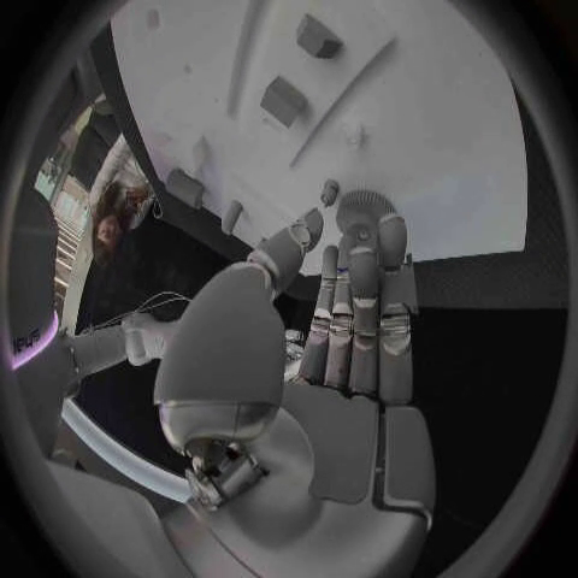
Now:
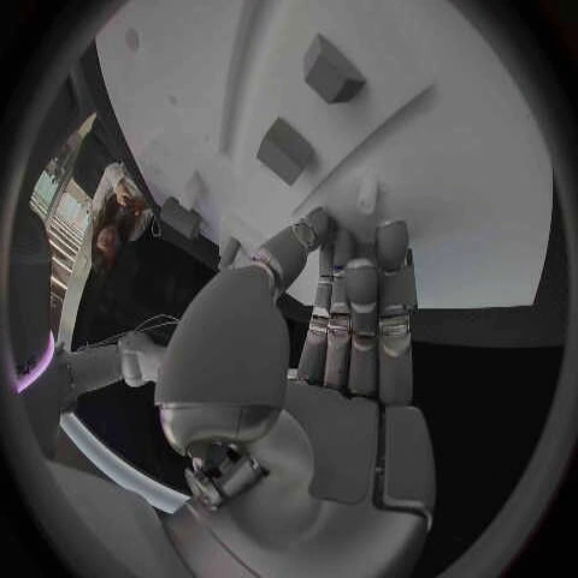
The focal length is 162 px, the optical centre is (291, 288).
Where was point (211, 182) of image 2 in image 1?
[216, 145]
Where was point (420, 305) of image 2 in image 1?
[415, 258]
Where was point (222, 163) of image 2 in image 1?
[228, 124]
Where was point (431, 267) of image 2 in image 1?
[420, 210]
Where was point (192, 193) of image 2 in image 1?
[197, 158]
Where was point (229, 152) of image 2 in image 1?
[235, 111]
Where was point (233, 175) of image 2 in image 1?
[237, 135]
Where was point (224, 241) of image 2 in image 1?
[226, 205]
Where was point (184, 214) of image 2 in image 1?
[189, 183]
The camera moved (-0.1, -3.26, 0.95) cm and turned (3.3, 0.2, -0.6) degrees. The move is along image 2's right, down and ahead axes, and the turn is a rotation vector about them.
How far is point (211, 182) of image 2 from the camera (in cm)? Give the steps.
Match in image 1: (216, 145)
Lens distortion: too large to triangulate
Estimated depth: about 13.5 cm
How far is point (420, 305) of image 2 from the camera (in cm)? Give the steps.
Match in image 1: (415, 258)
Lens distortion: too large to triangulate
Estimated depth: about 14.9 cm
